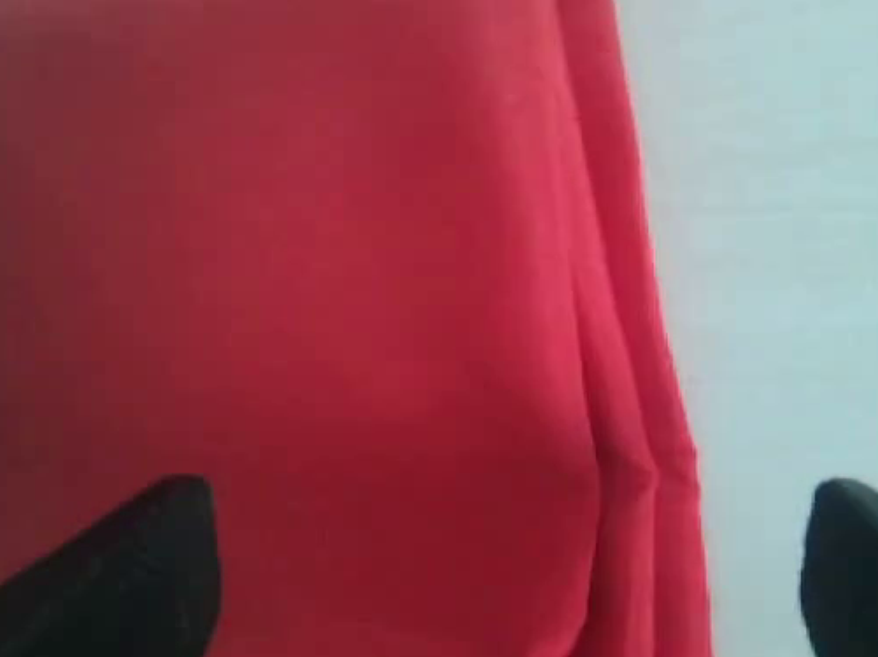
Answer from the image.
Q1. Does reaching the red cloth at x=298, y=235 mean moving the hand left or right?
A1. left

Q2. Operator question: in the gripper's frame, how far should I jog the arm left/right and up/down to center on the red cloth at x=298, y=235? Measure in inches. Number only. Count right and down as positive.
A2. [-1.6, -1.0]

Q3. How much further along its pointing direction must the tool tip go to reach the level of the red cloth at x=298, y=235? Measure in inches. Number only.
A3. 2.4

